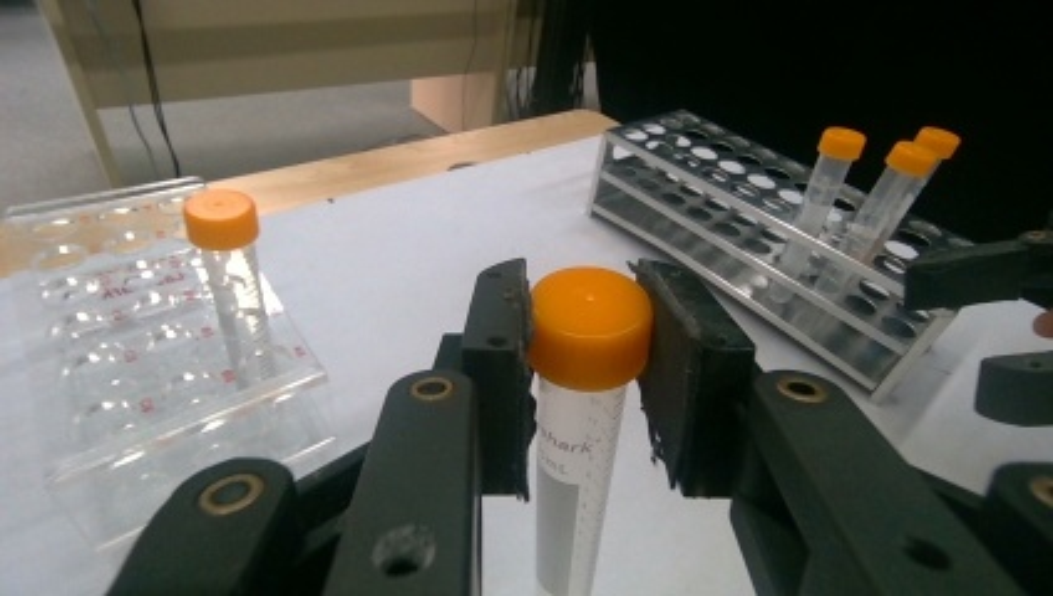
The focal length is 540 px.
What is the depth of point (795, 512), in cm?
5.9
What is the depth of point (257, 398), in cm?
17.6
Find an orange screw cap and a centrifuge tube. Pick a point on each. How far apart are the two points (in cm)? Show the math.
Orange screw cap: at (843, 142), depth ≈ 28.4 cm
Centrifuge tube: at (222, 217), depth ≈ 16.6 cm
Difference across the image ≈ 26.8 cm
Depth difference = 28.4 - 16.6 = 11.8 cm
Straight-line distance = sqrt(difference across the image^2 + depth difference^2) = sqrt(26.8^2 + 11.8^2) = 29.3 cm
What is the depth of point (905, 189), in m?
0.293
